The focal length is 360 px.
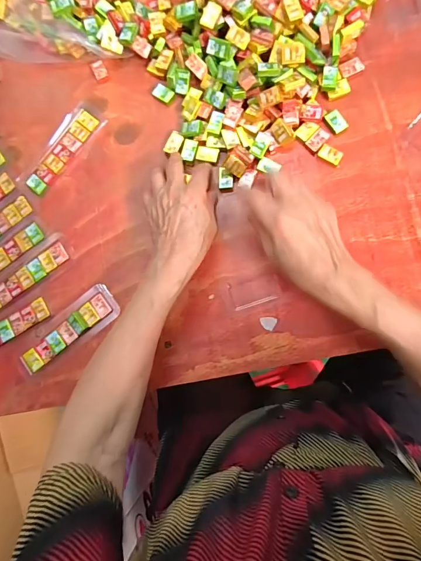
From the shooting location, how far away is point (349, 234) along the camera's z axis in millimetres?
401

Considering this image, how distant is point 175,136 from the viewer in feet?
1.404

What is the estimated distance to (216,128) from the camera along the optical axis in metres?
0.419

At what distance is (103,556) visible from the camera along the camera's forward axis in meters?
0.241

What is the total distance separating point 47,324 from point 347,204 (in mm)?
378

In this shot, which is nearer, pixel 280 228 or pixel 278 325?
pixel 280 228

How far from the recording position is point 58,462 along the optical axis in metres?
0.287

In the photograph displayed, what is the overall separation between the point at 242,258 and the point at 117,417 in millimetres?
214

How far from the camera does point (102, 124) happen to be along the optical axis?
450mm

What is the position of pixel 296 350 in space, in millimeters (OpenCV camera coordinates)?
(95, 77, 392)

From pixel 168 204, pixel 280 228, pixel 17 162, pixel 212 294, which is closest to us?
pixel 280 228

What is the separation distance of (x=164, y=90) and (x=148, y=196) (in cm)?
14.9

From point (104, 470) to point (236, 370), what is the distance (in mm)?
165

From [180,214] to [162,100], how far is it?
6.91 inches

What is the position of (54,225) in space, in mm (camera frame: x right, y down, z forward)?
(-193, -68, 441)

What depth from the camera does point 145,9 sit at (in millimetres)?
437

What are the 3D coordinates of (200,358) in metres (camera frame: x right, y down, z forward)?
(-0.011, 0.088, 0.404)

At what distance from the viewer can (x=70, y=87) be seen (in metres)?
0.463

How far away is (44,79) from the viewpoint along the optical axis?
46.6 centimetres

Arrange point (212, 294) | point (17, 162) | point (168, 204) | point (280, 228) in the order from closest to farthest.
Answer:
point (280, 228) → point (168, 204) → point (212, 294) → point (17, 162)

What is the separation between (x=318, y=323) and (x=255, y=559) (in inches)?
8.94

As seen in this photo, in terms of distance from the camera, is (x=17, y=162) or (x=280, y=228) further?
(x=17, y=162)

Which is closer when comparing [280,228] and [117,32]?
[280,228]
